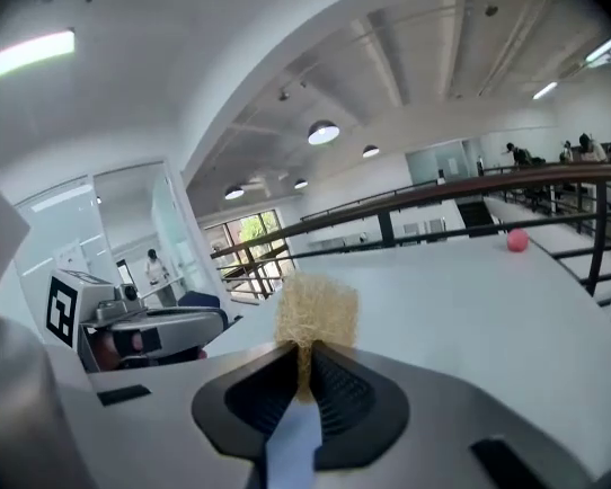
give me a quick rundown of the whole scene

A wrist-view camera looks past black gripper fingers toward a white surface, with a dark railing behind it. Another device with a black-and-white square marker is on the left. The background is a bright indoor space with hanging lamps, glass panels and a few people.

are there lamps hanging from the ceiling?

Yes, several

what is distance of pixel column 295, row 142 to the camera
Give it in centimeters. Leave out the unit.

532

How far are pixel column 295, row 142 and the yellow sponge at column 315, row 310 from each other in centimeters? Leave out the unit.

628

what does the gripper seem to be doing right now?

Holding a tan, fibrous sponge-like item

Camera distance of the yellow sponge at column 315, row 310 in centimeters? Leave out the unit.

11

